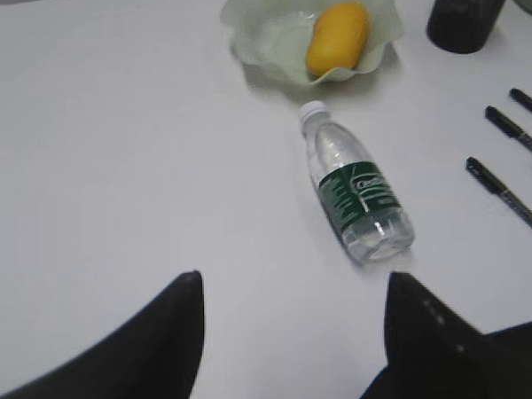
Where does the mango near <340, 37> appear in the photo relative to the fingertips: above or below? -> above
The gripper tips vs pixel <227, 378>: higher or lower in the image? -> higher
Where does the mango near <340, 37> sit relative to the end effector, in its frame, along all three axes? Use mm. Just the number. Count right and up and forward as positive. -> [58, 52, 418]
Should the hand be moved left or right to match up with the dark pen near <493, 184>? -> right
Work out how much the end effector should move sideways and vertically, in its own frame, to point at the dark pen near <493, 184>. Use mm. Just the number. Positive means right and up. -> [206, -84]
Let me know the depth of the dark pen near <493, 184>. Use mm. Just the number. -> 440
